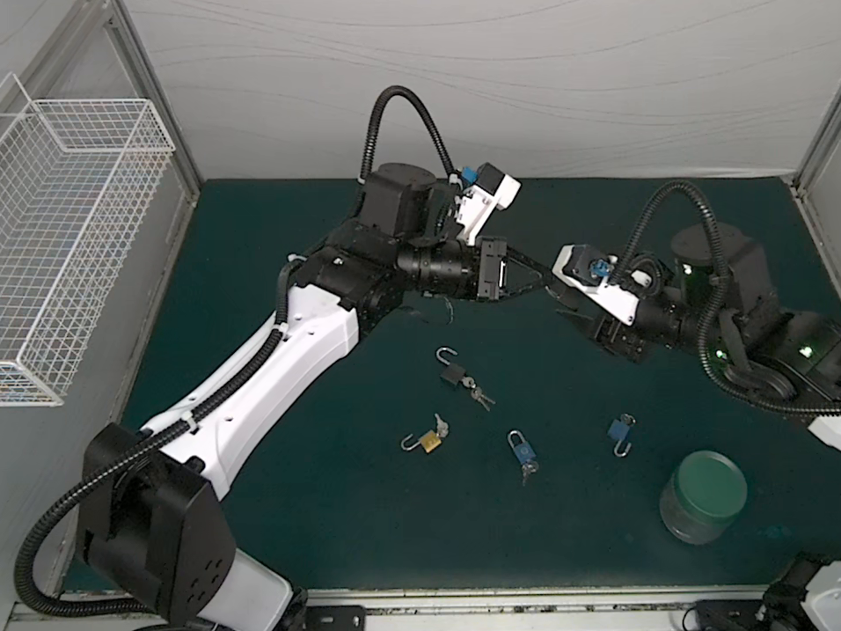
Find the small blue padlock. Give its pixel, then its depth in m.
(619, 429), 0.923 m
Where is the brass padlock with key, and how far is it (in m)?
(433, 440), 0.906 m
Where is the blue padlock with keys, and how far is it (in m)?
(525, 455), 0.894 m
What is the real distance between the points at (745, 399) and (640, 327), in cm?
13.4
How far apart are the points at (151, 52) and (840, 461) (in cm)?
109.6
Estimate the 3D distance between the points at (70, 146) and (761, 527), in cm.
101.4
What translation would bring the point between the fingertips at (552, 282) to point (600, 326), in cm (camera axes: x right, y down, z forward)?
3.9, 3.9, -7.7
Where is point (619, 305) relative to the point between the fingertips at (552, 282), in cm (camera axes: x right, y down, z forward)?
5.4, 1.7, -9.4
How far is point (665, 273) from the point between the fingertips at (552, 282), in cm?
12.4
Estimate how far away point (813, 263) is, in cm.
113.7
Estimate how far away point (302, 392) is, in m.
0.533
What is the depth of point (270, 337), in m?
0.504
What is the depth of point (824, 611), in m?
0.621
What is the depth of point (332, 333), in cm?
52.8
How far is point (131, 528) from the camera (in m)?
0.451
